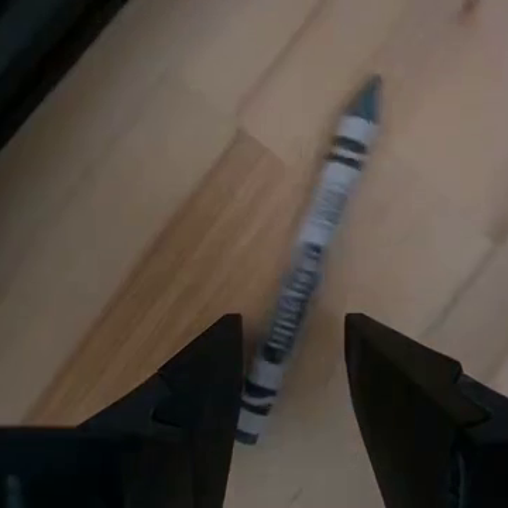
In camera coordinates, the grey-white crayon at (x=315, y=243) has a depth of 0.105 metres.
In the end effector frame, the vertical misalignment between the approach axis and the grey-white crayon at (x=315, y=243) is 0.023 metres up.
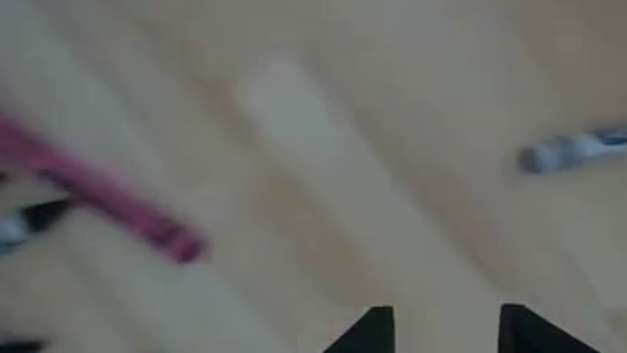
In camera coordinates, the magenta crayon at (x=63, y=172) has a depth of 0.166 metres.
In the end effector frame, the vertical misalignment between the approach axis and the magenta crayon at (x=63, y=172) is 0.013 metres up.
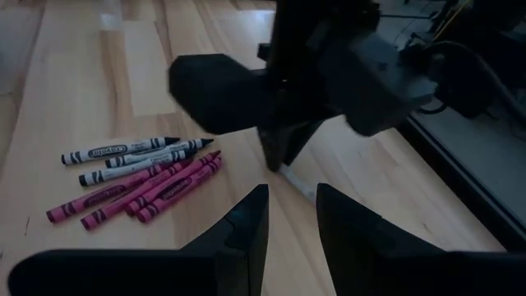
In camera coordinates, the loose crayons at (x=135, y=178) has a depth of 0.212 metres.
